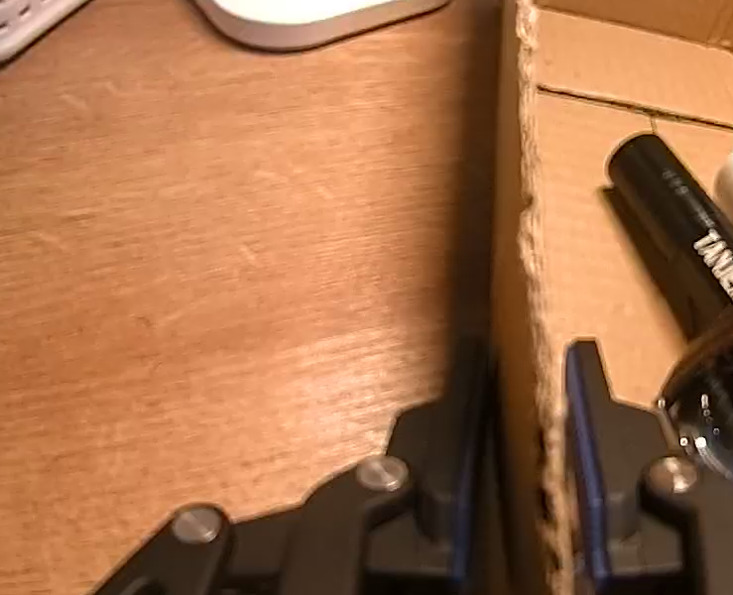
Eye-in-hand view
1. distance the point at (189, 80) and the torn cardboard box near (724, 44)
Answer in metres. A rough figure will do.
0.21 m
2. distance the black tube near (682, 233) and the tabletop near (126, 263)
Answer in metres. A rough figure will do.
0.14 m
3. distance the point at (337, 49) and the point at (169, 495)
Answer in metres. A rough figure will do.
0.15 m
4. distance the point at (595, 77) and the point at (438, 119)
Answer in metres. A rough figure will do.
0.07 m
5. distance the point at (472, 208) and the point at (577, 86)
Answer in metres. A rough figure will do.
0.07 m
6. What's farther from the viewpoint: the black tube near (682, 233) or the torn cardboard box near (724, 44)?
the torn cardboard box
7. does the camera sit more than 0.08 m from the point at (472, 208)
Write 1 for yes and 0 for no.
1
